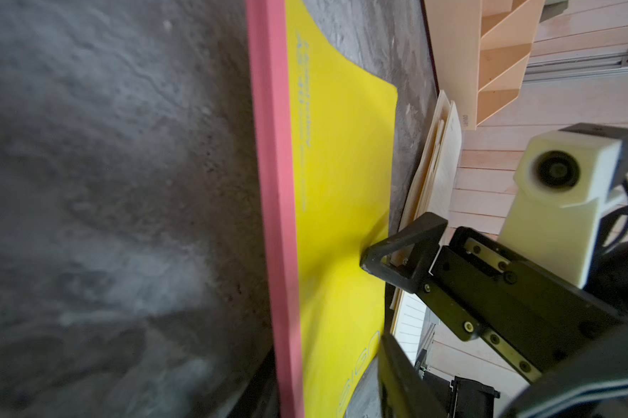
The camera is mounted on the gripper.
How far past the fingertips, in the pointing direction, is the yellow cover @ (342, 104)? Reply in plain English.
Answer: To be level with the yellow cover, the gripper must still advance 2.2 in.
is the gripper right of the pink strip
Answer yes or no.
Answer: Yes.
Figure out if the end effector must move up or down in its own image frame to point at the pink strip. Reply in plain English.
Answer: As shown by the wrist cam, the gripper reaches the pink strip in aim by moving up.
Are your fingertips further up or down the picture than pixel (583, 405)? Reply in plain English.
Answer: The fingertips are further up in the picture.
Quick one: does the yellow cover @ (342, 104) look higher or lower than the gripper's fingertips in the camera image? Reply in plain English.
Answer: The yellow cover @ (342, 104) is higher in the camera image.
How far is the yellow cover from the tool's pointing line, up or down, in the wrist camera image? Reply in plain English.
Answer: The end-effector-frame vertical offset from the gripper line to the yellow cover comes out to 3.1 in up.
